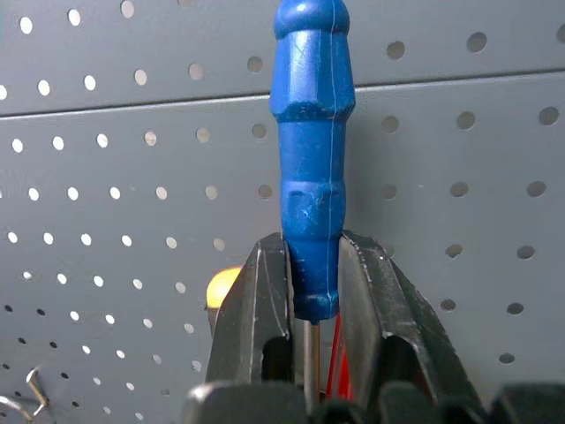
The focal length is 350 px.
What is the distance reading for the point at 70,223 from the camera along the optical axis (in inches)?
6.99

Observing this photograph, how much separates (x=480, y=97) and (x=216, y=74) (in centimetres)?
9.5

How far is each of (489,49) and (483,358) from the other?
12.3 centimetres

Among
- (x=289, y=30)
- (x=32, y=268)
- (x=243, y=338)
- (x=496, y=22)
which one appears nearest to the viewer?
(x=243, y=338)

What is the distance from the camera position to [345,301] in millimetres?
87

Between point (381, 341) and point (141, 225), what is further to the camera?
point (141, 225)

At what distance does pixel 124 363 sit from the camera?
7.83 inches

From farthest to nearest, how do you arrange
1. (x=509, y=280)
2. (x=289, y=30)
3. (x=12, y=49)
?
(x=12, y=49)
(x=509, y=280)
(x=289, y=30)

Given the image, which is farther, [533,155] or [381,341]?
[533,155]

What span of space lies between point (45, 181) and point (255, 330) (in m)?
0.163

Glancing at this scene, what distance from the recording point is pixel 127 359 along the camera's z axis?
0.197 metres

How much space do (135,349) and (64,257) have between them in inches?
2.49

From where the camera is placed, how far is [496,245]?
130 mm

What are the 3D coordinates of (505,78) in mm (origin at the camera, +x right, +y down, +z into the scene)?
(72, -44, 111)

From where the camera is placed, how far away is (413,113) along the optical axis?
0.121 meters

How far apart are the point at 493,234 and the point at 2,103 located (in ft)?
0.742

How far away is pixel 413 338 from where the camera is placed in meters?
0.063

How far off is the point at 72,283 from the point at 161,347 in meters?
0.060

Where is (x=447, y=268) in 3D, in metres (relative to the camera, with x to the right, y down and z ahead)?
(0.066, 0.022, 0.138)

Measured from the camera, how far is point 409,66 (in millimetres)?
117

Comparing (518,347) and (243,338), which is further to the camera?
(518,347)

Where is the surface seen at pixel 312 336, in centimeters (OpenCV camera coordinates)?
(0.9, 3.6, 10.3)

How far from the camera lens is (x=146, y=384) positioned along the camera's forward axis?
0.200m
